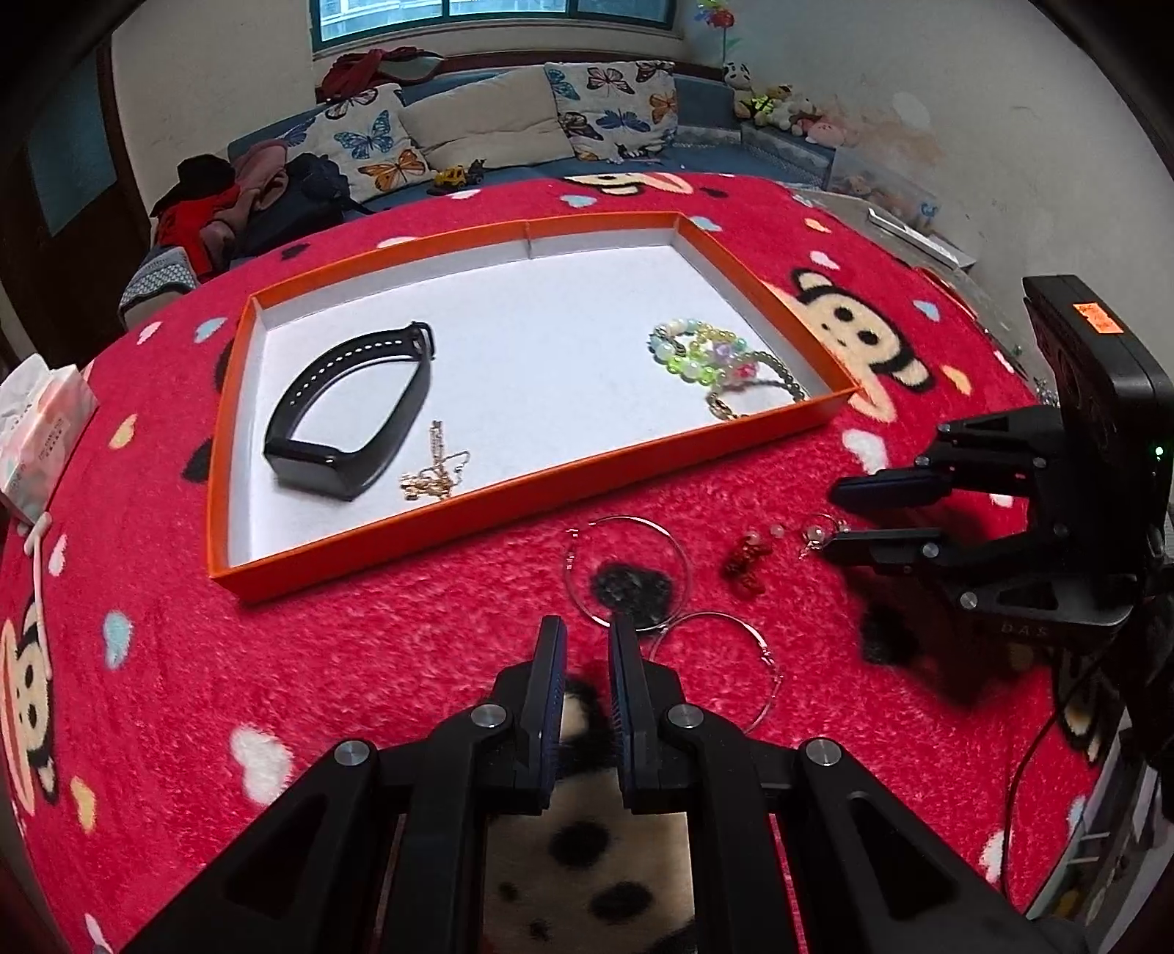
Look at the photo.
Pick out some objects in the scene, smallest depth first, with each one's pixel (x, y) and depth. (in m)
- black smart band: [315, 468]; 0.153 m
- gold chain necklace: [435, 480]; 0.179 m
- colorful bead bracelet: [715, 356]; 0.217 m
- plush toy: [856, 185]; 1.202 m
- clear plastic storage box: [852, 172]; 1.203 m
- blue sofa: [710, 139]; 1.567 m

